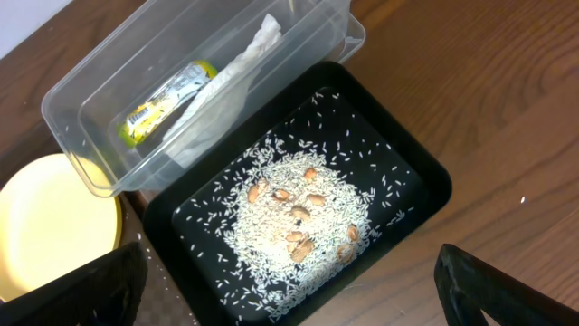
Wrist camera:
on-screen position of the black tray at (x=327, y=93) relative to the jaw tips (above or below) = above
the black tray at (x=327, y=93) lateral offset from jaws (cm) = right by 4
